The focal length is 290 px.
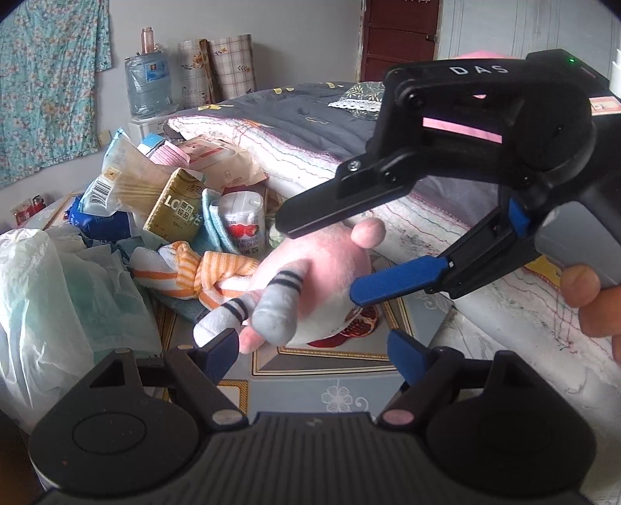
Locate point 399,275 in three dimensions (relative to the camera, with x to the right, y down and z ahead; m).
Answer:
(0.050, 0.006, 0.169)

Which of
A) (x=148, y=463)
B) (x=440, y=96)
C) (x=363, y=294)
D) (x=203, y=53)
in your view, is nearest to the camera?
(x=148, y=463)

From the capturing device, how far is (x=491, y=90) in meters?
0.064

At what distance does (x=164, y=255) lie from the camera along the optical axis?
243 millimetres

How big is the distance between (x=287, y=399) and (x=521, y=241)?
0.188 meters

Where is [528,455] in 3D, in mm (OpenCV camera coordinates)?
(44, 39, 38)

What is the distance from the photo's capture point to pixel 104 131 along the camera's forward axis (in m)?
1.245

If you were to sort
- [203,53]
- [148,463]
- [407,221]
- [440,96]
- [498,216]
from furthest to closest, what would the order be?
[203,53], [407,221], [498,216], [440,96], [148,463]

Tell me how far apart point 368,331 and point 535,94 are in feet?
0.711

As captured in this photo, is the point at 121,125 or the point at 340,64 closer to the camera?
the point at 121,125

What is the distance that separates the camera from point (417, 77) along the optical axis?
6.6 centimetres

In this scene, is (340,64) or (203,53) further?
(340,64)

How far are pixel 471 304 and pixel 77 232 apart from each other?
0.407 metres

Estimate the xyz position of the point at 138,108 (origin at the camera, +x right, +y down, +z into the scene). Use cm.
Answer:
(-96.8, -86.2, 120.4)

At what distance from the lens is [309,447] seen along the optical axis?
5.0 centimetres

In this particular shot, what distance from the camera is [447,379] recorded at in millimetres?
76

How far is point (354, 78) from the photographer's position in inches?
95.65

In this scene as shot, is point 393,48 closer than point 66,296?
No

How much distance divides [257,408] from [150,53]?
1.686 meters

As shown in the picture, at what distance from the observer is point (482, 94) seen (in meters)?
0.066

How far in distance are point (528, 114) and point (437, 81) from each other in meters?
0.039

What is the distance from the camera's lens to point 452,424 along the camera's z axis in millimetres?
53

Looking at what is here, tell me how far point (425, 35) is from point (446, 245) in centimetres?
260.6
